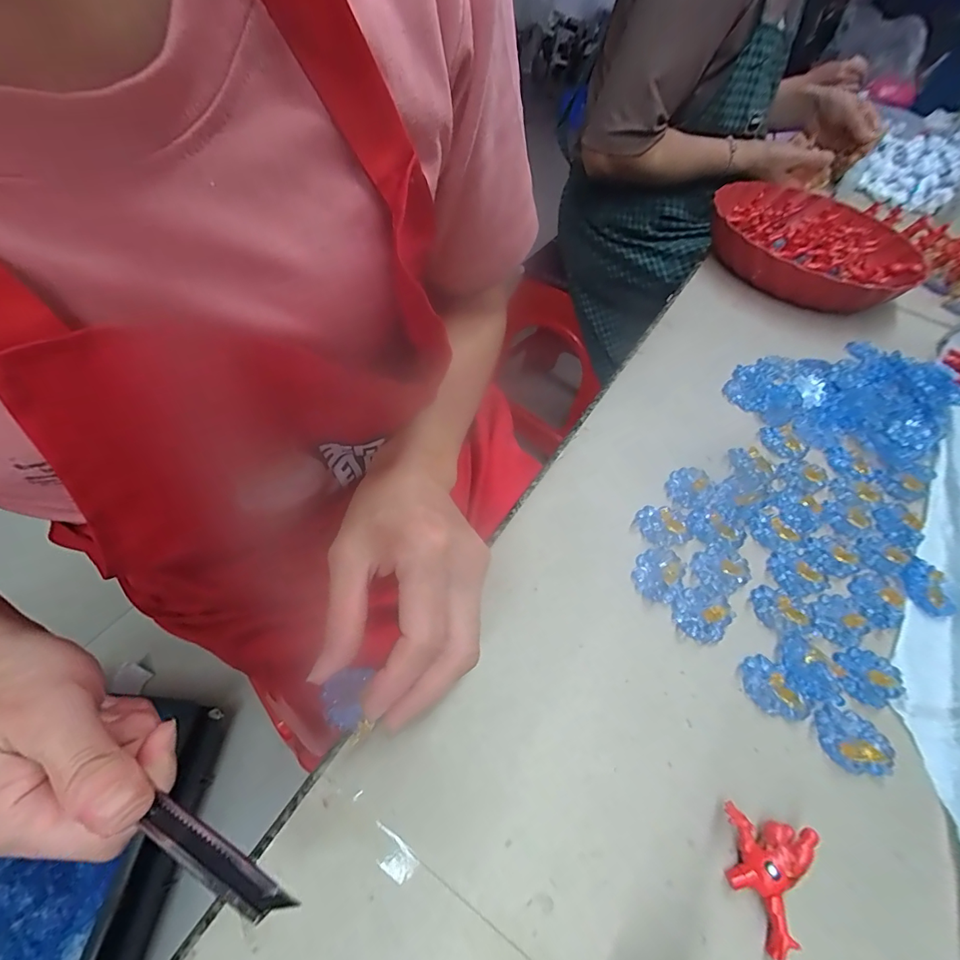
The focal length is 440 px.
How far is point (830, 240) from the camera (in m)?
0.515
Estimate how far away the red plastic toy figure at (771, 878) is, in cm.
19.1
